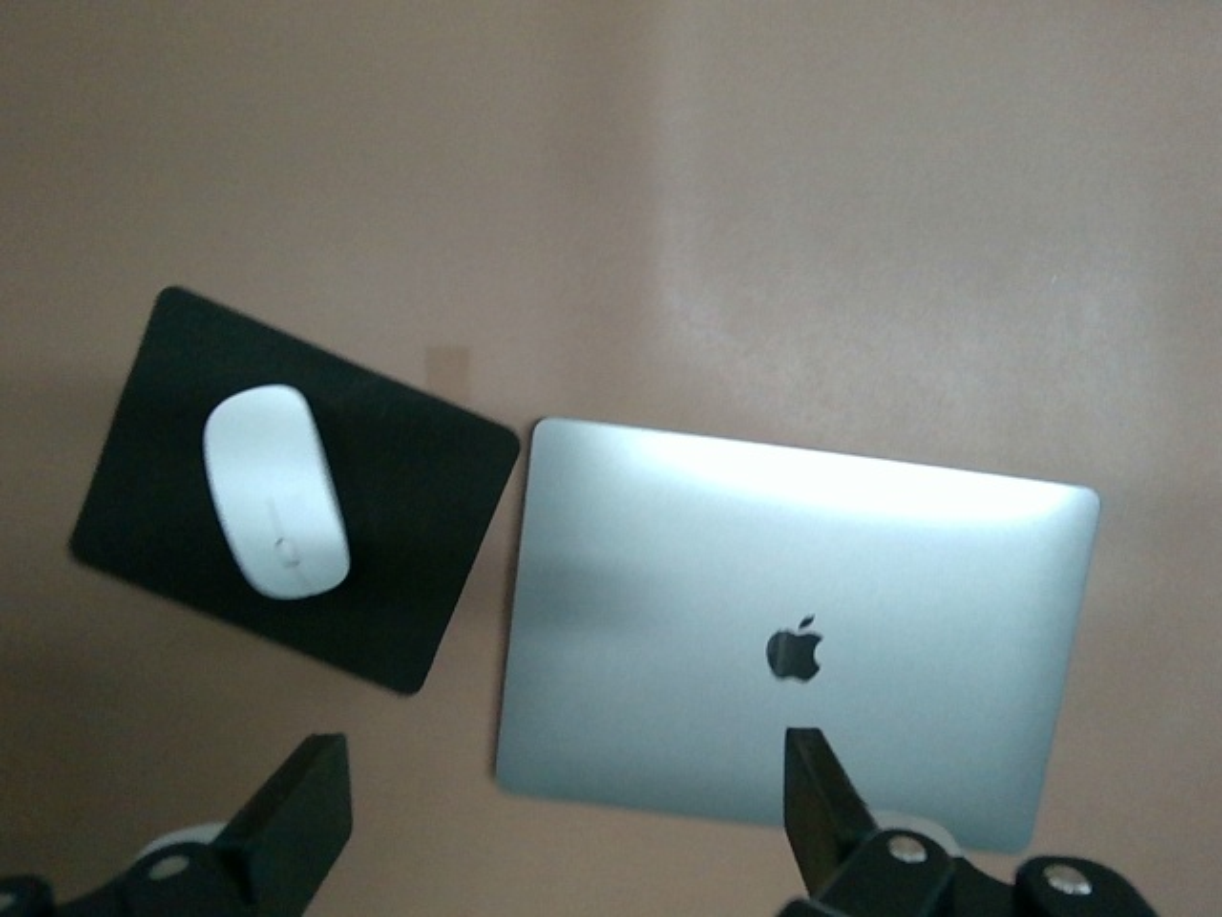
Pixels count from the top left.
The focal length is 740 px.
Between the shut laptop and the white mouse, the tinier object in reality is the white mouse.
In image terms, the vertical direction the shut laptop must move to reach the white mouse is up.
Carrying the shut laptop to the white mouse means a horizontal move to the left in the frame.
